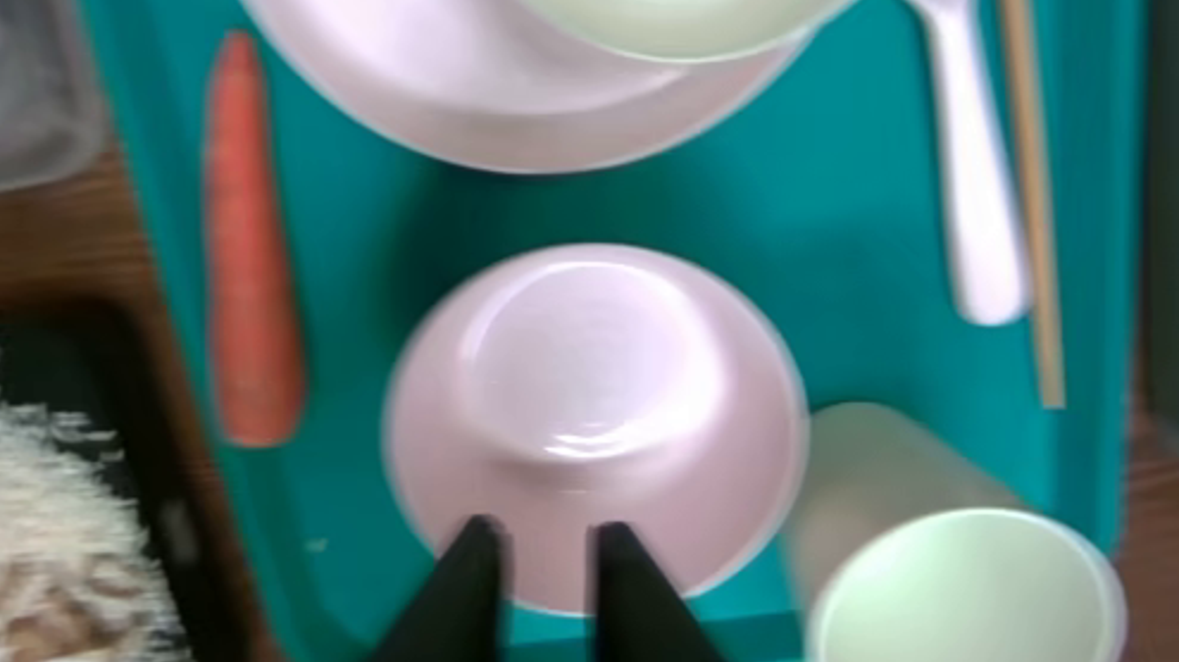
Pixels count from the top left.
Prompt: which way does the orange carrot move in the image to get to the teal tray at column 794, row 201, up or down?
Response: Up

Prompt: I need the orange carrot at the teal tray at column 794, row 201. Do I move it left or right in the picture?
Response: Right

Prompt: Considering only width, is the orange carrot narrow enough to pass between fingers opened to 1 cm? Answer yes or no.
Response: No

